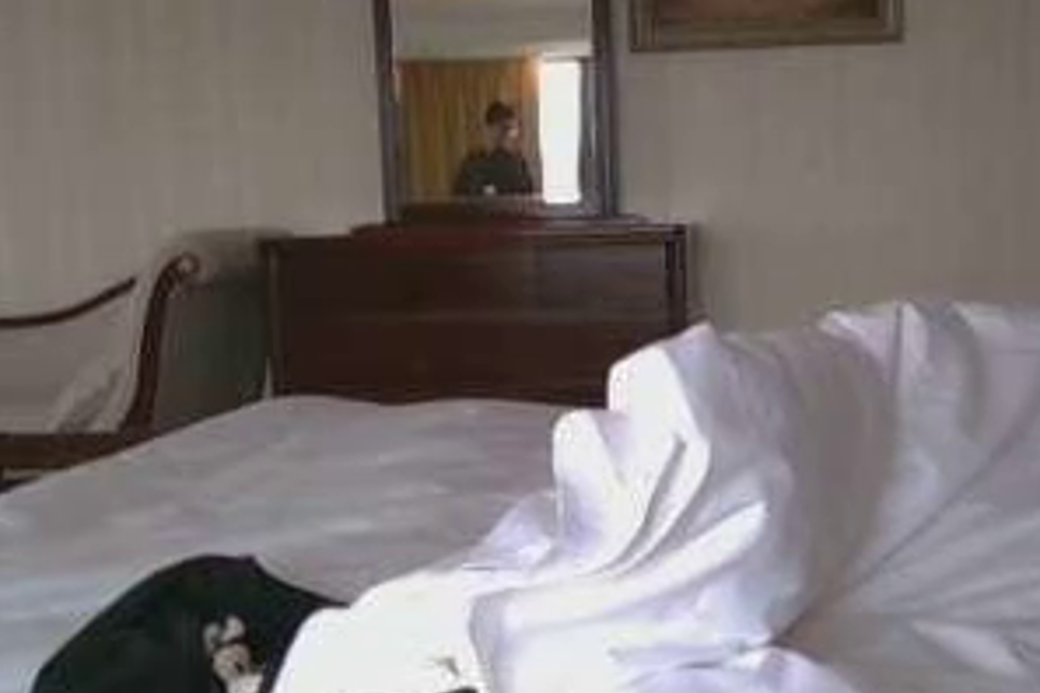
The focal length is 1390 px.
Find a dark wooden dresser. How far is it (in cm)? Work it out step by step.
Location: (491, 309)
Edges: (271, 313), (688, 313)
Apparent size = 688 - 271 = 417 px
Actual size ≈ 112.7 cm
Depth = focal length * actual size / apparent size = 1390 * 112.7 / 417 = 375.7 cm
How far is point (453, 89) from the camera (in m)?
4.060
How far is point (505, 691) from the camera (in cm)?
59.8
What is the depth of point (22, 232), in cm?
421.5
